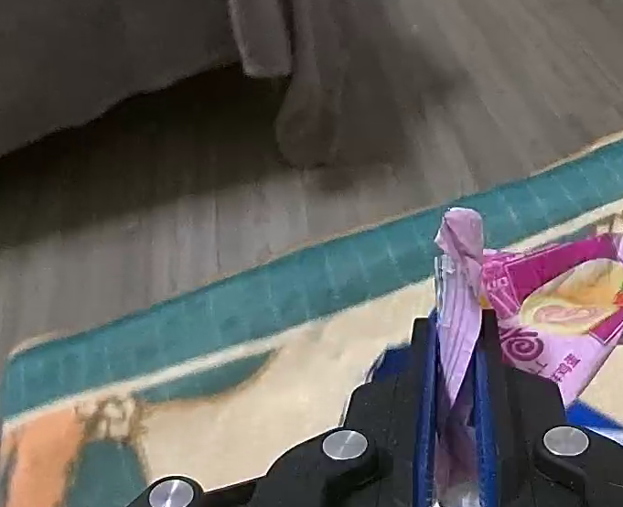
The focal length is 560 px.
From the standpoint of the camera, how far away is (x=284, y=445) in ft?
0.95

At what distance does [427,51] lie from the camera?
2.796 ft

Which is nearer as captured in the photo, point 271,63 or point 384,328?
point 384,328

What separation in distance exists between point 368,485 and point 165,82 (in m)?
0.68

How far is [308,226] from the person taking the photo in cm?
68.7

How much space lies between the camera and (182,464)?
29.6 cm

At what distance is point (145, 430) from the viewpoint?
12.19 inches

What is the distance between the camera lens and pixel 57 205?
83.4cm

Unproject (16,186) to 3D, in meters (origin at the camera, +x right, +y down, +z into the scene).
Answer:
(-0.528, -0.100, 0.893)

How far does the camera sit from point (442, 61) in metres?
0.83

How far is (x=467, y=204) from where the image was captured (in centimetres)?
33.8

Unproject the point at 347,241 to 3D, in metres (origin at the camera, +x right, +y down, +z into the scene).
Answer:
(0.022, -0.008, 0.344)

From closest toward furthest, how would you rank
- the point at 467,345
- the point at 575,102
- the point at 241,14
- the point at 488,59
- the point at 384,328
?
the point at 467,345
the point at 384,328
the point at 241,14
the point at 575,102
the point at 488,59

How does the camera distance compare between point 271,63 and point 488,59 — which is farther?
point 488,59

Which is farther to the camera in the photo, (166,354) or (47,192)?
(47,192)

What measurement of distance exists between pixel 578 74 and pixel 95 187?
30.00 inches

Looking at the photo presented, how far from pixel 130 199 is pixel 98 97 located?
16.5 centimetres

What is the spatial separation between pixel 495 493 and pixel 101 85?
28.23 inches

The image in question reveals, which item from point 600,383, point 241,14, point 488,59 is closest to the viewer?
point 600,383

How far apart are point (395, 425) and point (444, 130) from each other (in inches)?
27.40

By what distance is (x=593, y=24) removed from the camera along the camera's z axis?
814 millimetres

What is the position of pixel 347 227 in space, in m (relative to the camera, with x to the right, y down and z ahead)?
(0.042, -0.031, 0.672)

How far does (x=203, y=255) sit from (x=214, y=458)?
1.404 ft
